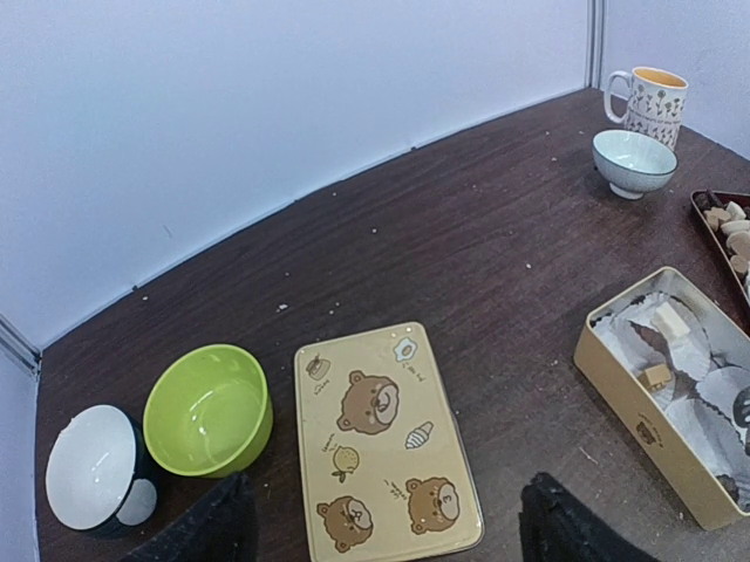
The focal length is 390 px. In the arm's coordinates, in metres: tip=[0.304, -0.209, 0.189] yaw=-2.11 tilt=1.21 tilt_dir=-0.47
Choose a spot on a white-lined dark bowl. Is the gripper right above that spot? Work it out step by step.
White-lined dark bowl: at (94, 468)
Spot straight below the gripper: (435, 561)
Offset right in the picture: about -0.292 m
Offset up in the picture: about 0.042 m
Picture right, in the arm's axes = (cos(yaw), sin(yaw)) = (cos(-2.11), sin(-2.11)) = (-0.513, -0.858)
Picture up, in the arm's axes = (-sin(yaw), cos(yaw)) = (0.858, -0.513)
Move = offset right * picture right + offset up * picture up = -0.292 * (-0.513, -0.858) + 0.042 * (0.858, -0.513) = (0.186, 0.229) m
Goal = tip + move = (0.304, -0.209) + (0.186, 0.229) = (0.490, 0.020) m
Length of the move = sqrt(0.186^2 + 0.229^2) = 0.295 m
Lined up (within 0.02 m)? 0.295 >= 0.02, so no
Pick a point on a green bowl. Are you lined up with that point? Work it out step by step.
Green bowl: at (209, 410)
Spot straight below the gripper: (435, 561)
Offset right in the picture: about -0.186 m
Offset up in the picture: about 0.116 m
Picture right, in the arm's axes = (cos(yaw), sin(yaw)) = (cos(-2.11), sin(-2.11)) = (-0.513, -0.858)
Picture up, in the arm's axes = (-sin(yaw), cos(yaw)) = (0.858, -0.513)
Move = offset right * picture right + offset up * picture up = -0.186 * (-0.513, -0.858) + 0.116 * (0.858, -0.513) = (0.195, 0.100) m
Goal = tip + move = (0.304, -0.209) + (0.195, 0.100) = (0.499, -0.109) m
Length of the move = sqrt(0.195^2 + 0.100^2) = 0.219 m
Lined up (within 0.02 m)? 0.219 >= 0.02, so no
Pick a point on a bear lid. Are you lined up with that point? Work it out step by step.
Bear lid: at (381, 439)
Spot straight below the gripper: (435, 561)
Offset right in the picture: about -0.034 m
Offset up in the picture: about 0.088 m
Picture right, in the arm's axes = (cos(yaw), sin(yaw)) = (cos(-2.11), sin(-2.11)) = (-0.513, -0.858)
Picture up, in the arm's axes = (-sin(yaw), cos(yaw)) = (0.858, -0.513)
Move = offset right * picture right + offset up * picture up = -0.034 * (-0.513, -0.858) + 0.088 * (0.858, -0.513) = (0.093, -0.016) m
Goal = tip + move = (0.304, -0.209) + (0.093, -0.016) = (0.397, -0.225) m
Length of the move = sqrt(0.093^2 + (-0.016)^2) = 0.094 m
Lined up (within 0.02 m)? 0.094 >= 0.02, so no
